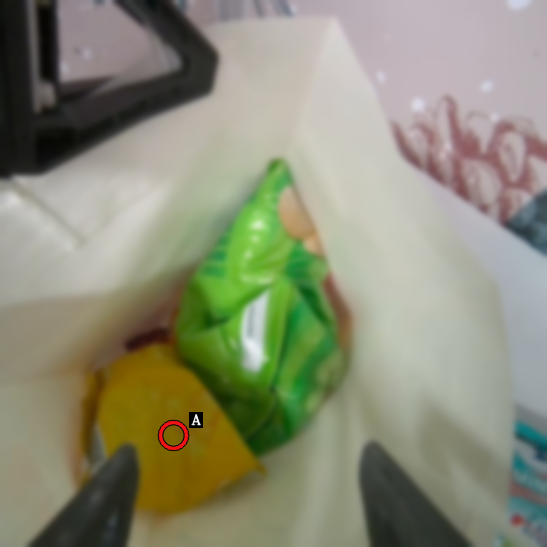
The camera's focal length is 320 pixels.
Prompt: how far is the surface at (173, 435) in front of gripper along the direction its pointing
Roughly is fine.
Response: 3 inches

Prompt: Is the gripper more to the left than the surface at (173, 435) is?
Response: no

